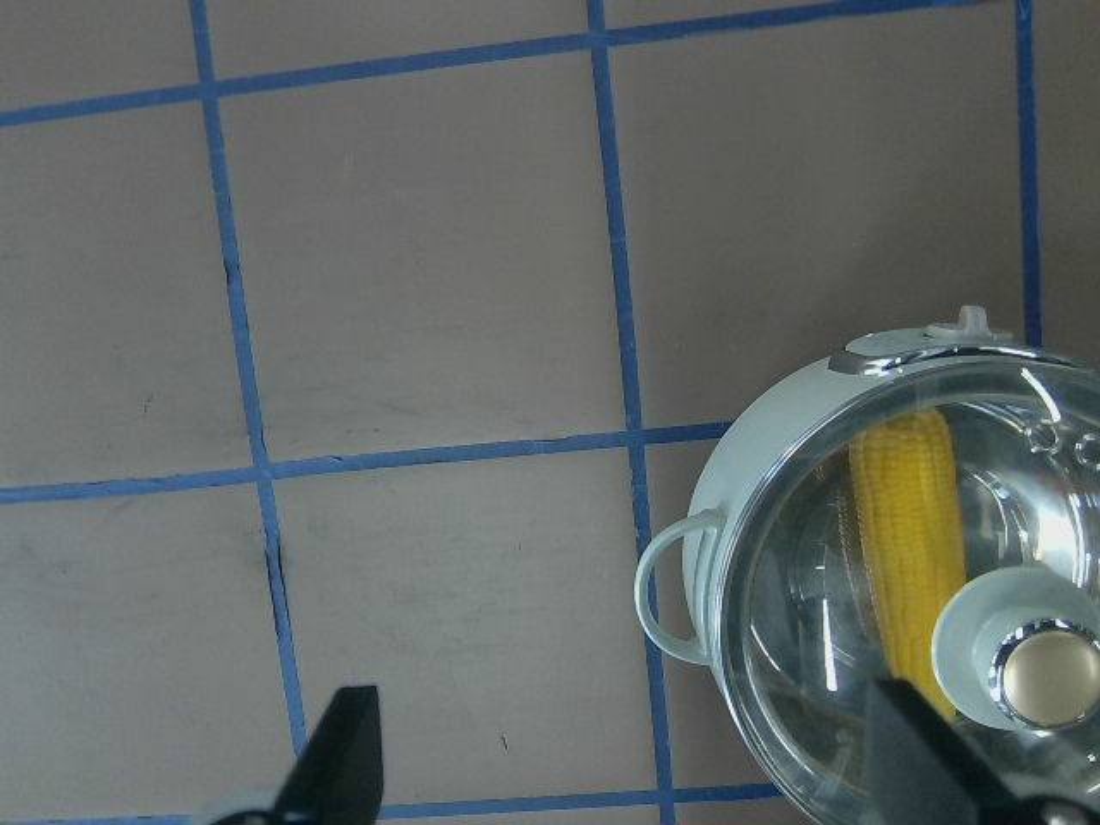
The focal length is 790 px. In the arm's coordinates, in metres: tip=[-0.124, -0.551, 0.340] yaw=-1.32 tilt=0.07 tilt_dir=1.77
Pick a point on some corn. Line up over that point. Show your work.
Corn: pixel (910, 506)
Going straight down, the gripper lands at: (615, 452)
Error right in the picture: about 0.145 m
Error up in the picture: about -0.013 m
Picture right, in the arm's axes = (cos(yaw), sin(yaw)) = (cos(-1.32), sin(-1.32)) = (0.248, -0.969)
Picture up, in the arm's axes = (-sin(yaw), cos(yaw)) = (0.969, 0.248)
Move = error right * picture right + error up * picture up = 0.145 * (0.248, -0.969) + (-0.013) * (0.969, 0.248) = (0.023, -0.144) m
Target = tip + move = (-0.124, -0.551) + (0.023, -0.144) = (-0.101, -0.695) m
Length of the move = sqrt(0.023^2 + (-0.144)^2) = 0.146 m
Lined up to begin with (within 0.02 m)? 0.146 >= 0.02, so no
